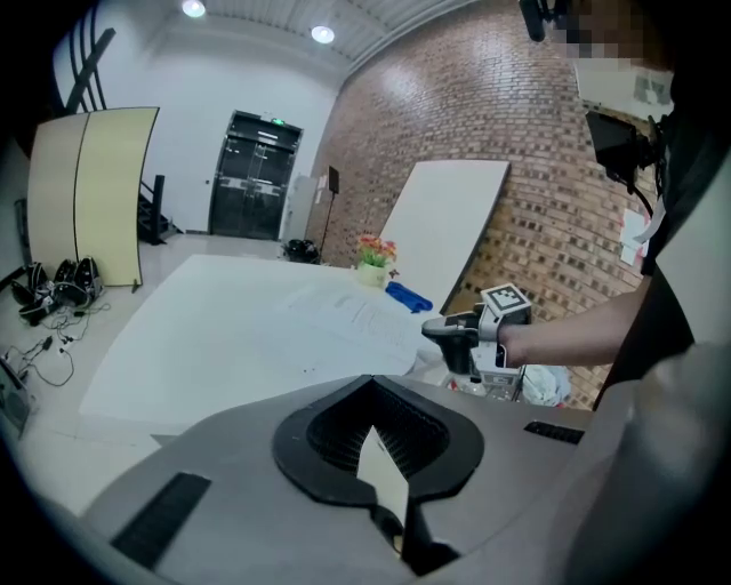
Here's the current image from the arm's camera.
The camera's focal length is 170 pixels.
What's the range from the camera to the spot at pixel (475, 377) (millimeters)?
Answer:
245 millimeters.
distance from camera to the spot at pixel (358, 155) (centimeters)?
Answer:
239.4 centimeters.
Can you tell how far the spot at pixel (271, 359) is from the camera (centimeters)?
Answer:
23.1 centimeters.
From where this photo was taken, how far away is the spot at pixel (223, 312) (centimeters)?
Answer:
27.9 centimeters.
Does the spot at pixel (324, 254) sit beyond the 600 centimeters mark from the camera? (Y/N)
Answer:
N.
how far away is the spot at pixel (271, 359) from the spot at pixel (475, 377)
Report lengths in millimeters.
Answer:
331 millimeters.
